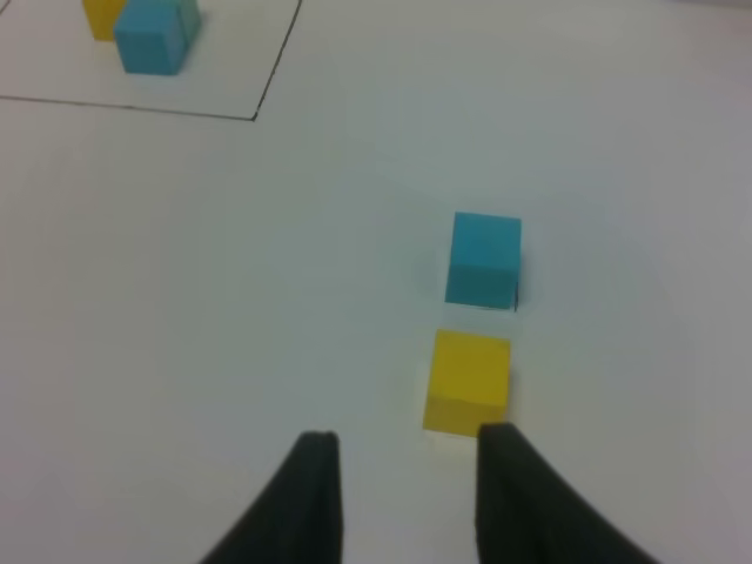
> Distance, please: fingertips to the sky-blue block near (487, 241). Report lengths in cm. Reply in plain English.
Estimated at 31.1 cm.
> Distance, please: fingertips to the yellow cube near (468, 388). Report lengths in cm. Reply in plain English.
Estimated at 24.6 cm.
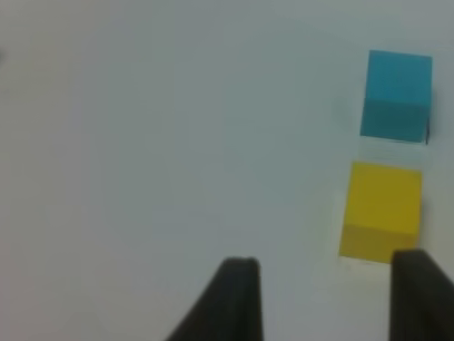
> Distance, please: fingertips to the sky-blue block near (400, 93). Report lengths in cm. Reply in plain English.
Estimated at 30.2 cm.
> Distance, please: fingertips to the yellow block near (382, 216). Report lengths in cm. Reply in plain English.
Estimated at 24.6 cm.
